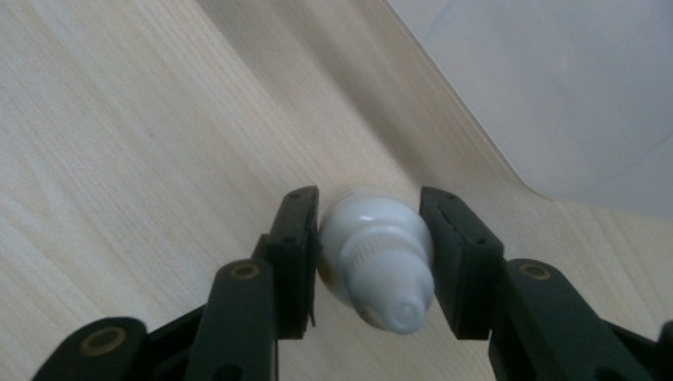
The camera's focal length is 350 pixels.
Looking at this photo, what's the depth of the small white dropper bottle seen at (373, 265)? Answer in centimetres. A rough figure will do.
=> 7 centimetres
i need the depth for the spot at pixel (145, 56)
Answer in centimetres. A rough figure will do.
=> 13 centimetres
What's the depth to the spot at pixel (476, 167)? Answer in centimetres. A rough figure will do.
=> 14 centimetres
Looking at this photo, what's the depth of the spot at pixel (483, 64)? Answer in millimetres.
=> 134 millimetres
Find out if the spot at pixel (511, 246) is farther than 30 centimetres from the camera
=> No
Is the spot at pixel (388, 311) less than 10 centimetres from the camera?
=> Yes
